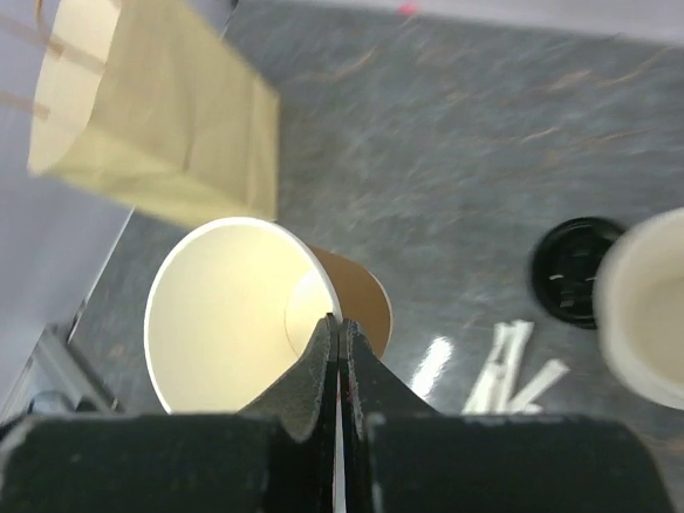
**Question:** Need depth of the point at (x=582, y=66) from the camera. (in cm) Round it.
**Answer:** The point at (x=582, y=66) sits about 48 centimetres away.

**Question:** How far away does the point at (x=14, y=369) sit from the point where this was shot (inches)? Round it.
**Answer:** The point at (x=14, y=369) sits about 34 inches away.

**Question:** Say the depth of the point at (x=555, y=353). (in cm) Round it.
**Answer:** Somewhere near 42 centimetres.

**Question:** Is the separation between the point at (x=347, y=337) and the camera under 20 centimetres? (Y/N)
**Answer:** Y.

